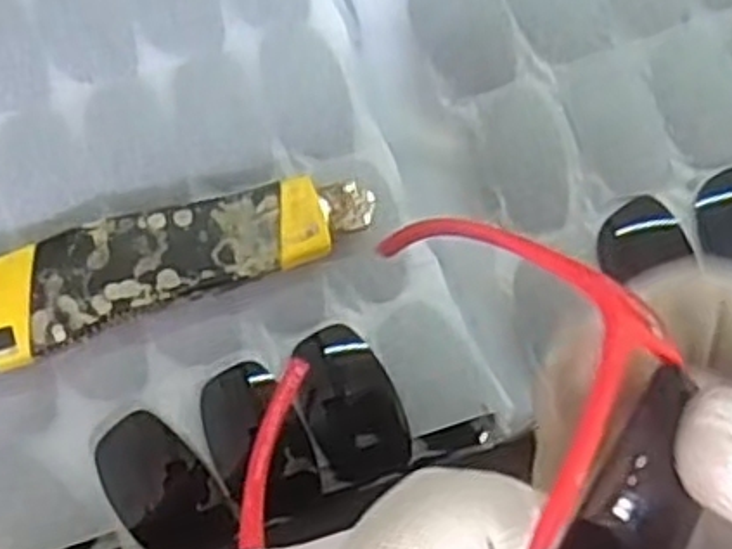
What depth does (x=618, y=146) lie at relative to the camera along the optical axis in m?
0.385

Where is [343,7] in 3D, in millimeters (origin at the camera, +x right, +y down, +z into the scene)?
(-9, -110, 414)

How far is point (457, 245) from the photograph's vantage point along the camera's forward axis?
389 mm

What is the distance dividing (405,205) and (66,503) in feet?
0.537

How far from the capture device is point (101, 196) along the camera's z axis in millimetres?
367

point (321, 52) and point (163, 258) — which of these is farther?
point (321, 52)

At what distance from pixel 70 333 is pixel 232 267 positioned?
60mm

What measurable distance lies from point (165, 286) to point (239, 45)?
10.2 cm

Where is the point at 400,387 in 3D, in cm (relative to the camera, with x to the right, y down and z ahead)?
(1.2, 4.0, 36.5)

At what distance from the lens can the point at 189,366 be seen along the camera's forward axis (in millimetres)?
360

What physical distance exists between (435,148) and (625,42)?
8.3cm

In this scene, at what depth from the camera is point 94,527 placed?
346mm

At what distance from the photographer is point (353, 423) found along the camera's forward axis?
38.9 centimetres

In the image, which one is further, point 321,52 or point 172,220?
point 321,52

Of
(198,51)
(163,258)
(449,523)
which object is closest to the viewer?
(449,523)

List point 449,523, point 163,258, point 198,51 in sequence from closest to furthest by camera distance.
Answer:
point 449,523 < point 163,258 < point 198,51

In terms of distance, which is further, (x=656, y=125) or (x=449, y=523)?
(x=656, y=125)

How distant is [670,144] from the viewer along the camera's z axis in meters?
0.390

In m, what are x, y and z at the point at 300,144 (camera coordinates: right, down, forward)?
(-0.025, -0.049, 0.382)

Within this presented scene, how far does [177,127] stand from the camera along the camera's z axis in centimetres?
37.5

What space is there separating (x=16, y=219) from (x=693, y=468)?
260 millimetres

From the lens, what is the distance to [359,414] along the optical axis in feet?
1.274

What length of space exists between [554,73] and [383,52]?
0.223ft
